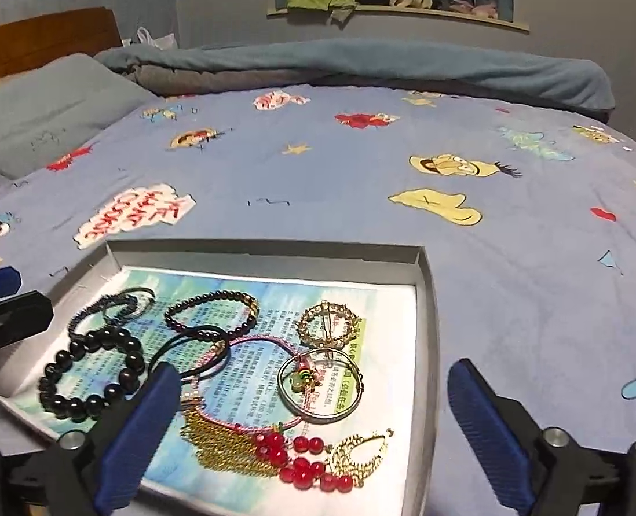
Operator: Guess how far the surface at x=190, y=235 is from the lens.
(a) 35.4 cm (b) 17.8 cm
Robot: a
Operator: Check which of the surface at x=220, y=366 and the surface at x=22, y=301 is farther from the camera.
(a) the surface at x=220, y=366 (b) the surface at x=22, y=301
Robot: a
Operator: What's the 3D distance the surface at x=220, y=366 to the surface at x=22, y=301?
(a) 13.0 cm (b) 27.1 cm (c) 6.2 cm (d) 3.0 cm
Robot: a
Operator: Hey, which is nearer the camera, the surface at x=442, y=75 or the surface at x=344, y=365?
(a) the surface at x=344, y=365 (b) the surface at x=442, y=75
Robot: a
Operator: So how far away from us is the surface at x=387, y=36 in this picture?
(a) 85.3 cm (b) 863.8 cm (c) 399.2 cm (d) 184.5 cm
Robot: d
Operator: How far does the camera sit from the surface at x=426, y=356?
(a) 36.4 cm (b) 18.7 cm
Robot: b
